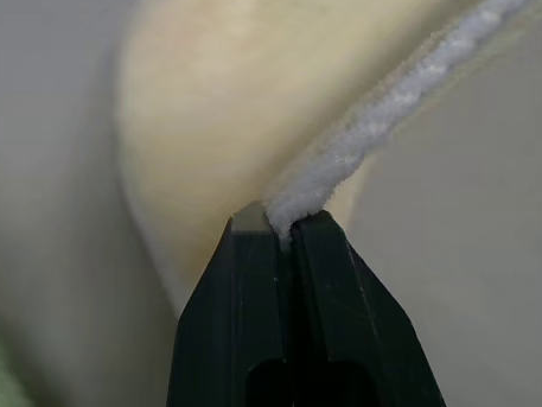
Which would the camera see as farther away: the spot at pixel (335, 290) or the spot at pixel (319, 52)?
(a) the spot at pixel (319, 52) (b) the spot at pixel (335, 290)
(a) the spot at pixel (319, 52)
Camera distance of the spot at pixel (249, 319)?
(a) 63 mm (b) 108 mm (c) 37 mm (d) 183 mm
(a) 63 mm
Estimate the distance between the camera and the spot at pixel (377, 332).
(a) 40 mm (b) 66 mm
(b) 66 mm
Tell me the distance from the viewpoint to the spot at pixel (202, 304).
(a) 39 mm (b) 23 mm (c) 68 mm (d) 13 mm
(c) 68 mm
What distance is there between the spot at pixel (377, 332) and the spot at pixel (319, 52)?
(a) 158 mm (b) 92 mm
(a) 158 mm
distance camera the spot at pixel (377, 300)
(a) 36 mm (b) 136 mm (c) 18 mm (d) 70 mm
(d) 70 mm
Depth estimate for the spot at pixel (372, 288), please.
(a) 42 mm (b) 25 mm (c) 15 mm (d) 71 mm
(d) 71 mm
